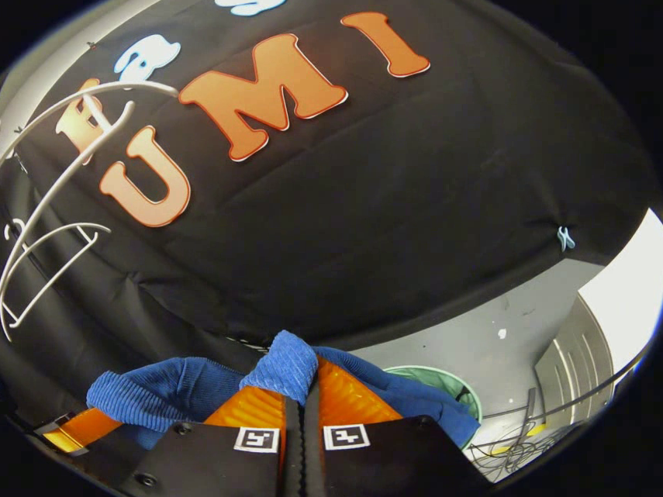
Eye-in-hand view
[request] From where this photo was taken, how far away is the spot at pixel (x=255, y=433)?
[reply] approximately 0.060 meters
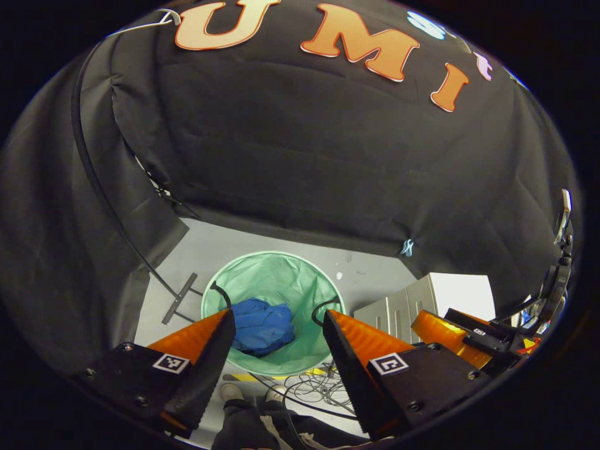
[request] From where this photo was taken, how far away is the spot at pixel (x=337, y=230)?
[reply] approximately 1.049 meters
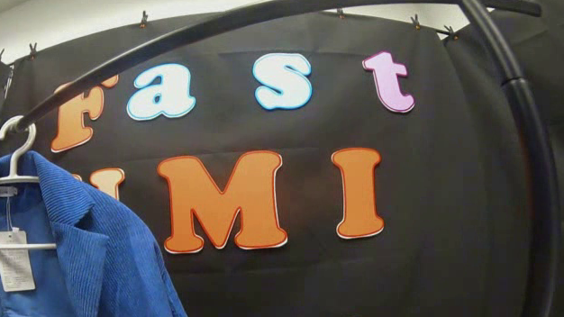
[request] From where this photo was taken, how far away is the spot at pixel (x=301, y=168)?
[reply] approximately 0.902 meters
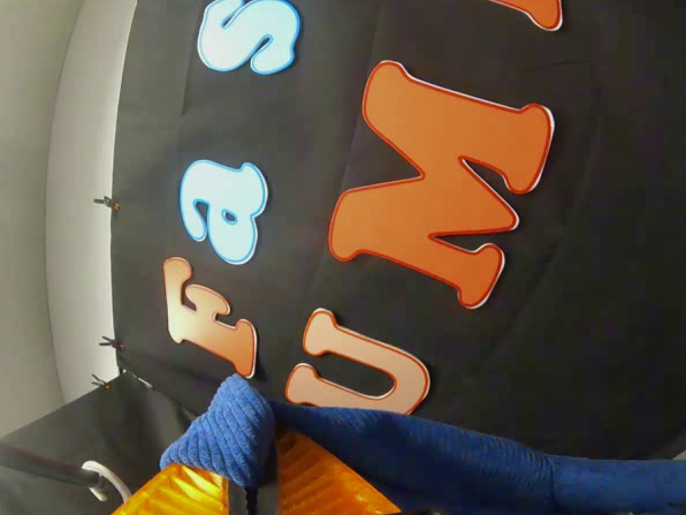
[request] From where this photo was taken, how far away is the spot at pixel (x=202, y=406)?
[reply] approximately 0.824 meters
